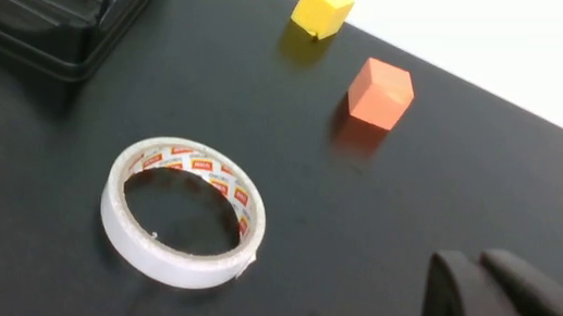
Query: How wide is the small orange block at (380,95) from the gripper's point of view? Tell me briefly.
Result: roughly 5 centimetres
Query: Tell me how wide the tape roll is. Tell me briefly.
Result: 9 centimetres
Query: Where along the depth axis is the small orange block at (380,95), counting from the camera? Tell me briefly.
Result: I'd say 52 centimetres.
